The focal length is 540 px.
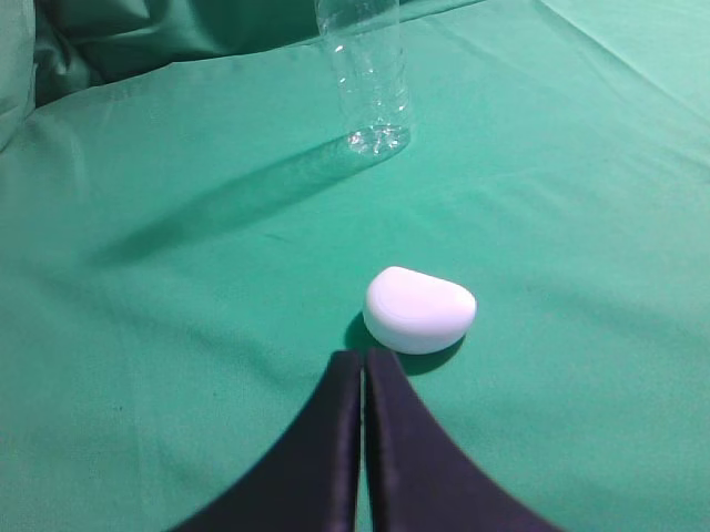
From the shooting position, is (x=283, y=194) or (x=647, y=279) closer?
(x=647, y=279)

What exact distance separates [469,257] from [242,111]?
297 mm

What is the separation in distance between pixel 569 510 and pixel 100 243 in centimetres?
35.9

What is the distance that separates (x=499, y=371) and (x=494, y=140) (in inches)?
7.87

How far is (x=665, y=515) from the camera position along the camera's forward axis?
0.21m

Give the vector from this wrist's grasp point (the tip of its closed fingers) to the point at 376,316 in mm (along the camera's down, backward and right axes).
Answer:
(4, -159, 9)

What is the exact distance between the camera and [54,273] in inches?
15.81

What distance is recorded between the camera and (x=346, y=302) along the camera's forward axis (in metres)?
0.33

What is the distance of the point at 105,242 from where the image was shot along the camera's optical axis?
1.371 ft

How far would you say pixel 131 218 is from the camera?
0.43 m

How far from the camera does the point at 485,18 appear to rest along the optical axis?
22.08 inches

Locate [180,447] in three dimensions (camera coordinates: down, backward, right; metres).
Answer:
(0.103, -0.282, -0.090)

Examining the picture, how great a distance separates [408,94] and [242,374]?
0.29 meters

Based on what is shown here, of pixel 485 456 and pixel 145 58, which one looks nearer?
pixel 485 456

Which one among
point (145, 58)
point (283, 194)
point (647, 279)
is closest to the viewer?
point (647, 279)

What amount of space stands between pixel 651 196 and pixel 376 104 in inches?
7.77

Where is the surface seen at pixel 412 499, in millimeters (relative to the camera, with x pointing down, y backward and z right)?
(30, -66, 7)

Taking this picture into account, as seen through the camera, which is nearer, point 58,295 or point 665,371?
point 665,371

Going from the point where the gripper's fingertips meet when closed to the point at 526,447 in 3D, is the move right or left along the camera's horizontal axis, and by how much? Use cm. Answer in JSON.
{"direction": "right", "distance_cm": 7.4}

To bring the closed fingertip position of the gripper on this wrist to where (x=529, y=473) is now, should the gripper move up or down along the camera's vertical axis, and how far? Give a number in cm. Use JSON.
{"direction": "down", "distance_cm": 6.6}

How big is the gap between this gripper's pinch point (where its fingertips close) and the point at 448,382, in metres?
0.17

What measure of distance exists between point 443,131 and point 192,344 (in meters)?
0.25

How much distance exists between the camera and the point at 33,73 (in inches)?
23.16

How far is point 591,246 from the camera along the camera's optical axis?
1.036 ft

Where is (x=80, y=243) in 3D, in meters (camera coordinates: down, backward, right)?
(-0.004, -0.422, -0.211)

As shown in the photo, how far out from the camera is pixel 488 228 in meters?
0.34

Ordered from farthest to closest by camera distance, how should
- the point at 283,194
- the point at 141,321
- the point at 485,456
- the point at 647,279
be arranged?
the point at 283,194 → the point at 141,321 → the point at 647,279 → the point at 485,456
